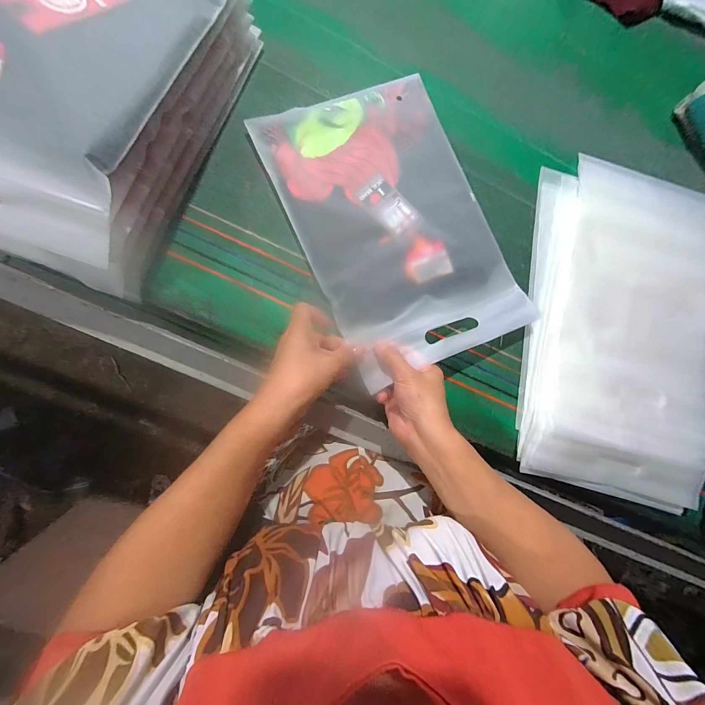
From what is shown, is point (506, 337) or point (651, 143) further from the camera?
point (651, 143)

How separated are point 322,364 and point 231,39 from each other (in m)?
0.390

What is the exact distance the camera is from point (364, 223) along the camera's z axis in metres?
0.376

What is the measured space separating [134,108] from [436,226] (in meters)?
0.325

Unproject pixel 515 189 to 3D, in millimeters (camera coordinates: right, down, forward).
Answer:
(232, -232, 437)

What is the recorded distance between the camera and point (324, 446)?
0.390 meters

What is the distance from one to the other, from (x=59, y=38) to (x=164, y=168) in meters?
0.105

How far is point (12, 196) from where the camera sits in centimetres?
25.8

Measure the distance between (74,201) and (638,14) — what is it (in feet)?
2.698

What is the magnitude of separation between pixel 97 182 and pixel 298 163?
0.696 feet

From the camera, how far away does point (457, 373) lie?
0.399 m

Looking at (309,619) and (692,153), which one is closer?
(309,619)

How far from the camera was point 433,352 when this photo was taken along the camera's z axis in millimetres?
354

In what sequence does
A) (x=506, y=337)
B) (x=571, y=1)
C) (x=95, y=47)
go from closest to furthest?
(x=95, y=47), (x=506, y=337), (x=571, y=1)

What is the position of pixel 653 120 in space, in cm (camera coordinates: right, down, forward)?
(49.0, -37.8, 49.8)

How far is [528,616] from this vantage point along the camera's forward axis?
0.676ft

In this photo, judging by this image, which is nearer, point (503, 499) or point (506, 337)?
point (503, 499)

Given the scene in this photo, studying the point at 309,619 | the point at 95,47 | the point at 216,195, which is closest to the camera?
the point at 309,619

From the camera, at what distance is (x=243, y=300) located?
0.368 metres

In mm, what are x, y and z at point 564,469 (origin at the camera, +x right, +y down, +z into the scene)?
(276, 152, 398)

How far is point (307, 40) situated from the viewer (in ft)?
1.325

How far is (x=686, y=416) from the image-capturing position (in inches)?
16.22

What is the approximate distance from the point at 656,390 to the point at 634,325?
0.305 feet
